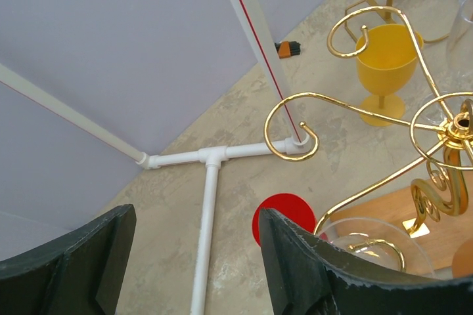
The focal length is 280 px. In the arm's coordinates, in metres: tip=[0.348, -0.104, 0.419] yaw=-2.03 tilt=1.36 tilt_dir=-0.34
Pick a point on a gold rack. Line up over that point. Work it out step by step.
Gold rack: pixel (460, 131)
Going straight down, the gripper lands at: (312, 275)
Offset right in the picture ≈ 0.147 m
Offset up in the picture ≈ 0.052 m
Picture right, in the arm's axes = (cos(yaw), sin(yaw)) = (cos(-2.03), sin(-2.03)) = (-0.443, -0.896)
Picture up, in the arm's axes = (-sin(yaw), cos(yaw)) = (0.896, -0.443)
Move = offset right × picture right + offset up × picture up = 0.147 × (-0.443, -0.896) + 0.052 × (0.896, -0.443) = (-0.019, -0.155) m
New position = tip + move = (0.348, -0.104) + (-0.019, -0.155) = (0.329, -0.259) m
Length of the move = √((-0.019)² + (-0.155)²) = 0.156 m
Lined up to begin with (within 0.02 m)? 0.156 ≥ 0.02, so no
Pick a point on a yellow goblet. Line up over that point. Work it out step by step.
Yellow goblet: pixel (387, 62)
Going straight down, the gripper lands at: (312, 275)
Offset right in the picture ≈ 0.179 m
Offset up in the picture ≈ 0.296 m
Picture right, in the arm's axes = (cos(yaw), sin(yaw)) = (cos(-2.03), sin(-2.03)) = (-0.443, -0.896)
Picture up, in the arm's axes = (-sin(yaw), cos(yaw)) = (0.896, -0.443)
Move = offset right × picture right + offset up × picture up = 0.179 × (-0.443, -0.896) + 0.296 × (0.896, -0.443) = (0.186, -0.292) m
New position = tip + move = (0.348, -0.104) + (0.186, -0.292) = (0.534, -0.396) m
Length of the move = √(0.186² + (-0.292)²) = 0.346 m
Lined up to begin with (within 0.02 m)? 0.346 ≥ 0.02, so no
